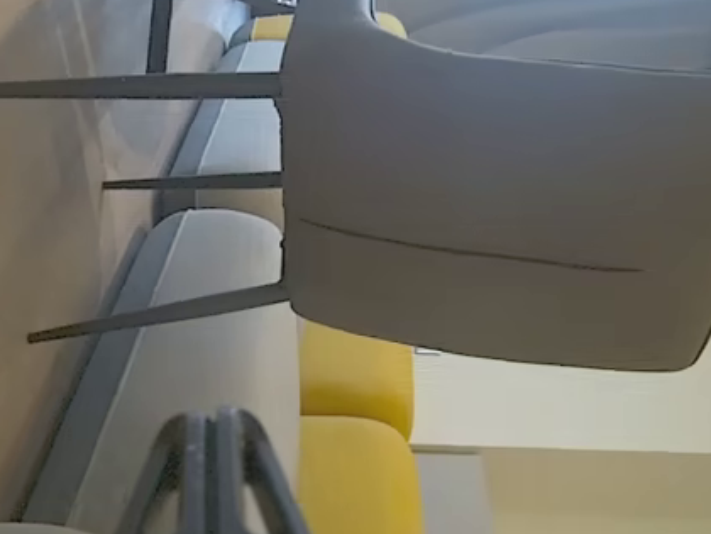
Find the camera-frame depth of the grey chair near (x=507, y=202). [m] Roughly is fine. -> 1.0
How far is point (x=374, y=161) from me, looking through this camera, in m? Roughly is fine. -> 1.0
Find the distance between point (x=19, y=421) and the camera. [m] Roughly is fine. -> 1.2
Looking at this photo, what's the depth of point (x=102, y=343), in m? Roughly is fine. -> 1.4
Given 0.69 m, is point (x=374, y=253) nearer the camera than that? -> No.
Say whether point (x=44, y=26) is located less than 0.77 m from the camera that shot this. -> No.
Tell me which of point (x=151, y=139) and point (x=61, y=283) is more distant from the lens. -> point (x=151, y=139)
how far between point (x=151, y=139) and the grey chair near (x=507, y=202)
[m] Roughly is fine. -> 1.2
